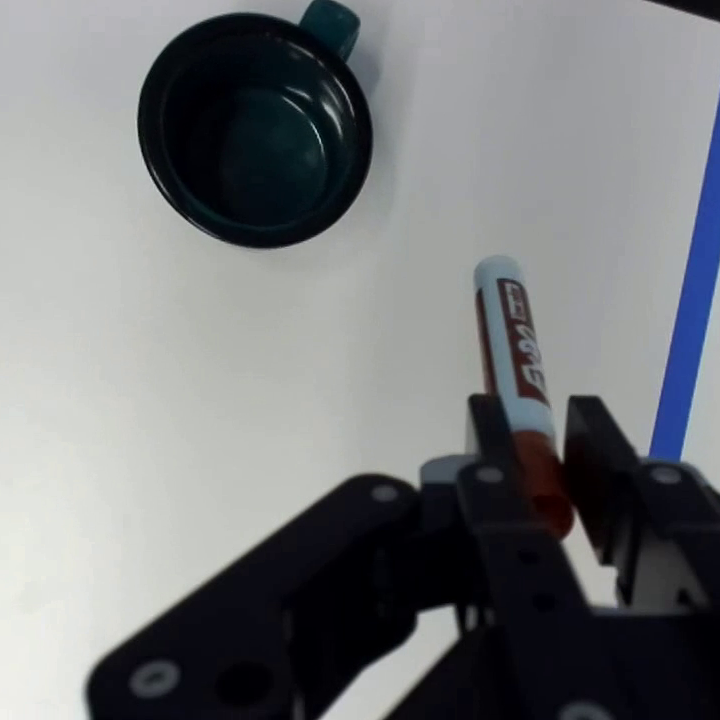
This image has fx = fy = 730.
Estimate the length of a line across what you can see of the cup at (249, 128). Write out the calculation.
Physical span ≈ 10.2 cm
Opposite edges: (140, 142), (369, 114)
Span in pixels = √((369 - 140)² + (142 - 114)²) = 231 px
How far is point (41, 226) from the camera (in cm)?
40.2
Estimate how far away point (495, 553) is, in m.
0.098
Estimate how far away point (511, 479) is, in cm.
12.7
